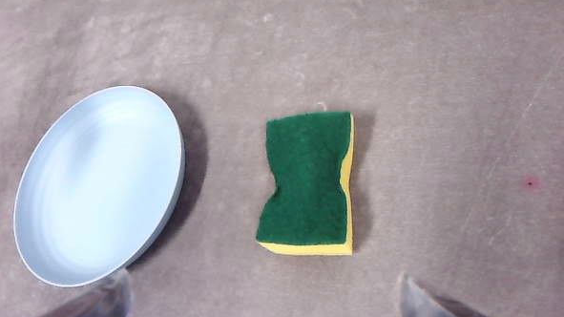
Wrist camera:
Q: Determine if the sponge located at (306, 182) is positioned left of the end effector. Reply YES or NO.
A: NO
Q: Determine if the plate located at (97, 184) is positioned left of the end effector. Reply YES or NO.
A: YES
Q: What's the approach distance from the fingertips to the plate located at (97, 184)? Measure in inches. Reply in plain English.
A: The axial distance from the jaws to the plate located at (97, 184) is 11.3 inches.
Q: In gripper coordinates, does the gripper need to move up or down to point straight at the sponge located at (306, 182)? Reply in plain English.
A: To aim directly at the sponge located at (306, 182), the end effector must shift, in its own frame, down.
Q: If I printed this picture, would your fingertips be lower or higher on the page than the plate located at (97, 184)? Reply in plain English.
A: In the picture, the fingertips appear lower than the plate located at (97, 184).
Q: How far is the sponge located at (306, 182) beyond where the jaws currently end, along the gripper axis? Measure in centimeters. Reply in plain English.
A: The approach-axis offset between the TCP and the sponge located at (306, 182) is 17.0 centimeters.
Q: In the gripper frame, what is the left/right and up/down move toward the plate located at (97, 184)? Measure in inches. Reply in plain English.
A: The sideways and vertical offset from the gripper's axis to the plate located at (97, 184) is 6.5 inches left and 2.6 inches down.
